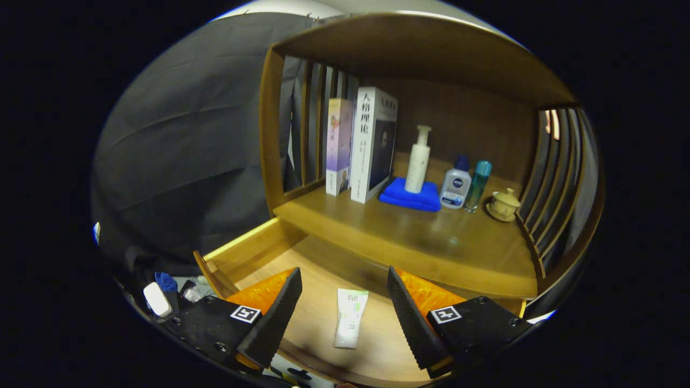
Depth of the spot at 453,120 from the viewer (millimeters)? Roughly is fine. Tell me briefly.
357 mm or so.
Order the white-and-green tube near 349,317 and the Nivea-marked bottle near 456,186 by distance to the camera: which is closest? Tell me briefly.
The white-and-green tube, I think.
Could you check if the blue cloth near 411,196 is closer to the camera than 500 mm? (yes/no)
Yes
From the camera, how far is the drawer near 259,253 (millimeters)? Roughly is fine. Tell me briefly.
Looks like 298 mm.
